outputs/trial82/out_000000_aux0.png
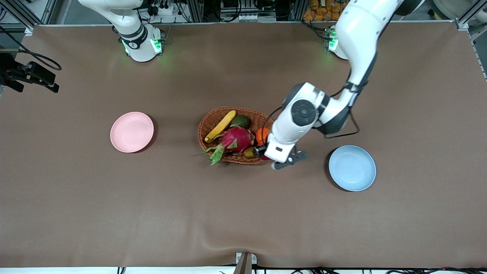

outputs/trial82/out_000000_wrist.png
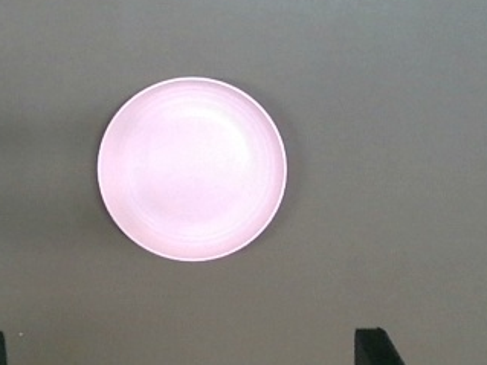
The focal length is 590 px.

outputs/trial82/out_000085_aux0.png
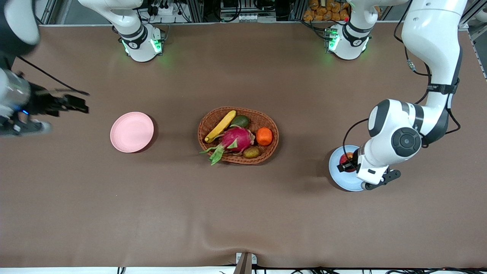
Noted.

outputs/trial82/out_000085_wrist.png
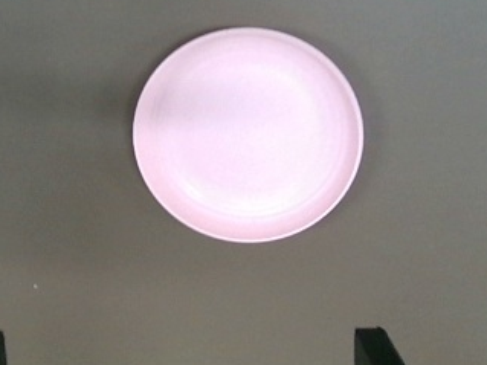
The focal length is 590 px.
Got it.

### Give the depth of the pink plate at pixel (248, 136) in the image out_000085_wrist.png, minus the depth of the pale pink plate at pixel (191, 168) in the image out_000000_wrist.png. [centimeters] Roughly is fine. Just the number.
-11

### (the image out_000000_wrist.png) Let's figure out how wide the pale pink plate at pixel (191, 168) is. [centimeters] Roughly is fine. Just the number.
20

